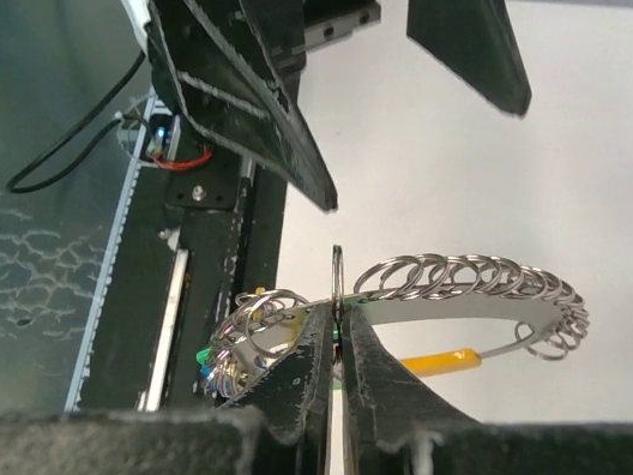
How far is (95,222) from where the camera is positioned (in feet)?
1.741

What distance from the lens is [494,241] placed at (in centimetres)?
51.5

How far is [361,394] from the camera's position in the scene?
0.084 metres

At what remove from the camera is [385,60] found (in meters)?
0.627

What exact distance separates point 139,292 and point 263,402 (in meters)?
0.446

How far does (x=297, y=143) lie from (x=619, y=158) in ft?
1.695

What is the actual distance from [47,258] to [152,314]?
12.4cm

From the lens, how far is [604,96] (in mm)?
597

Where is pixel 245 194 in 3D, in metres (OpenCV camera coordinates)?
(-0.073, -0.044, 0.542)

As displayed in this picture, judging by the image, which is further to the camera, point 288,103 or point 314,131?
point 314,131

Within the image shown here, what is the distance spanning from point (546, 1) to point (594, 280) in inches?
17.45

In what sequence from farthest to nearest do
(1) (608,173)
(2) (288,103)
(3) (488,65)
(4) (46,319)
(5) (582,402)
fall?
(1) (608,173), (4) (46,319), (5) (582,402), (3) (488,65), (2) (288,103)

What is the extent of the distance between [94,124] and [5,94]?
0.118m

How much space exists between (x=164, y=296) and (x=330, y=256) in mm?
162

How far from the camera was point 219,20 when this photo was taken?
17.1cm

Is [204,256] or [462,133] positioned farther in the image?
[462,133]

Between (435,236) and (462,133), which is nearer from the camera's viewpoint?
(435,236)

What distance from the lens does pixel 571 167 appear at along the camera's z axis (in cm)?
55.4

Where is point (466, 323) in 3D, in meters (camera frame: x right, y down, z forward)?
(0.142, 0.081, 0.477)

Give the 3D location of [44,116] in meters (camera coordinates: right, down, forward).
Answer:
(-0.301, -0.134, 0.592)

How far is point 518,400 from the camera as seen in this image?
44.4 centimetres

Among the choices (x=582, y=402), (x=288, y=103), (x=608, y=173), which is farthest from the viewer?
(x=608, y=173)

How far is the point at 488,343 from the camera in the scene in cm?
46.8
